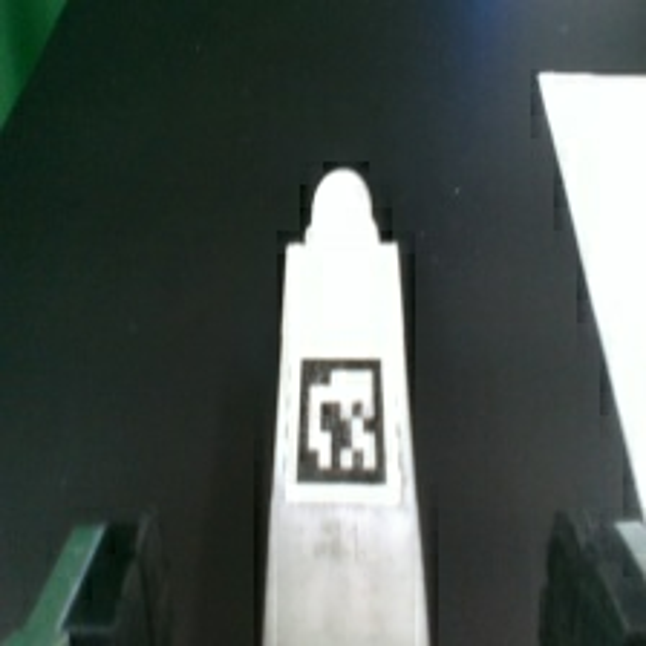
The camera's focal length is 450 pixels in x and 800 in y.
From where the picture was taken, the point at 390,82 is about 211 millimetres away.
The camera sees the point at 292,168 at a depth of 189 millimetres.
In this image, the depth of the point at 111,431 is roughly 142 millimetres.
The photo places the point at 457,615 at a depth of 117 millimetres.
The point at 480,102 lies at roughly 203 millimetres from the camera.
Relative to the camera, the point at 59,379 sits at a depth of 150 millimetres.
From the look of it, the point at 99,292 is 165 millimetres from the camera.
